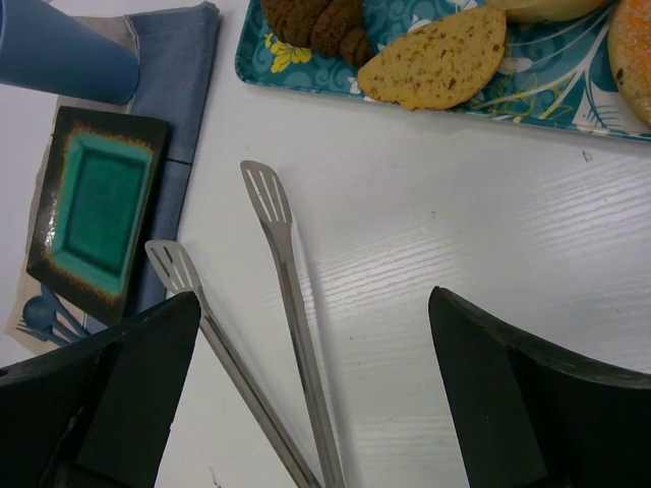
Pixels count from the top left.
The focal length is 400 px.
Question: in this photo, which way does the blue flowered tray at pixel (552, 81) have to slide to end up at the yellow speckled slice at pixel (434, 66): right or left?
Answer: Left

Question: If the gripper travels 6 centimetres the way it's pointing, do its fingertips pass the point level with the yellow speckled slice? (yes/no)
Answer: No

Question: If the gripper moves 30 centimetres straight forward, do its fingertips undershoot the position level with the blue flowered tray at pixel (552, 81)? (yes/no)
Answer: No

